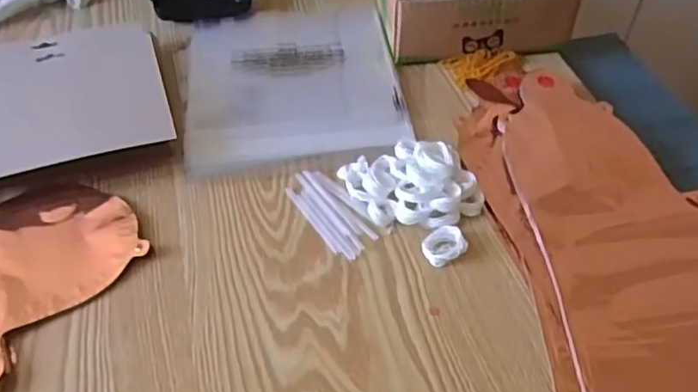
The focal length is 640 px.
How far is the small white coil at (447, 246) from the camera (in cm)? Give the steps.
Endpoints: (424, 256), (463, 234)
True size ≈ 3.4 cm
Apparent size = √((463 - 424)² + (256 - 234)²) = 45 px
Distance = focal length × true size / apparent size = 640 × 3.4 / 45 = 48.4 cm
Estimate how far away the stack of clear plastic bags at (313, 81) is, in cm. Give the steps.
Endpoints: (184, 115), (400, 83)
True size ≈ 21.7 cm
Apparent size = √((400 - 184)² + (115 - 83)²) = 218 px
Distance = focal length × true size / apparent size = 640 × 21.7 / 218 = 63.7 cm
